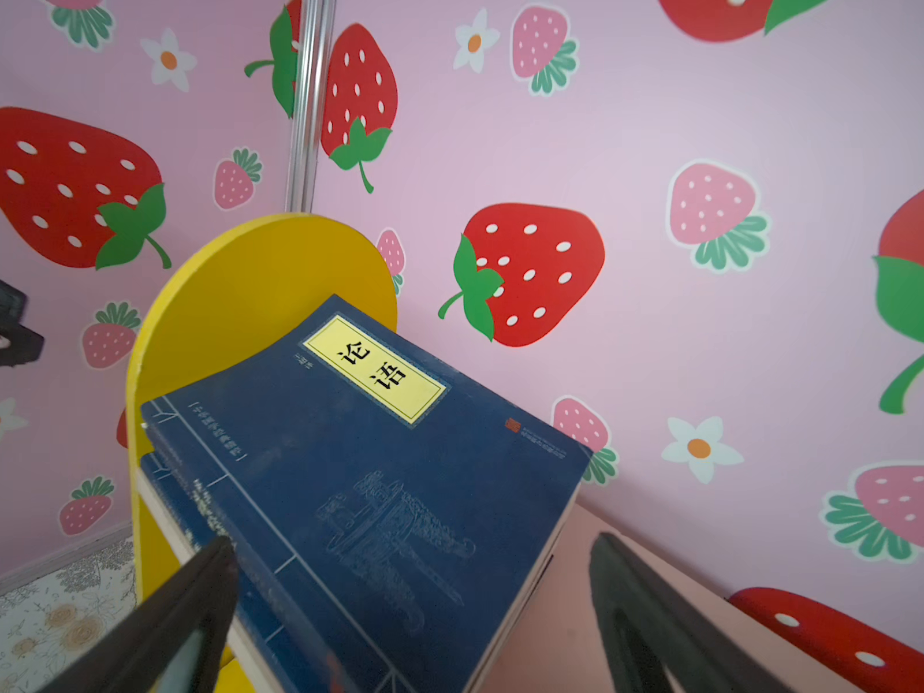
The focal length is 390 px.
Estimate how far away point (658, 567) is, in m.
0.228
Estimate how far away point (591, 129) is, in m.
0.406
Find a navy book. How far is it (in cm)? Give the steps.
Position in the image: (386, 489)
Edges: (169, 393), (521, 606)
Size in the image = √((521 - 169)² + (606 - 393)²) = 411 px
True size ≈ 19.0 cm
Depth = focal length · true size / size in the image = 390 · 19.0 / 411 = 18.0 cm
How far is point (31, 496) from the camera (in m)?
0.549
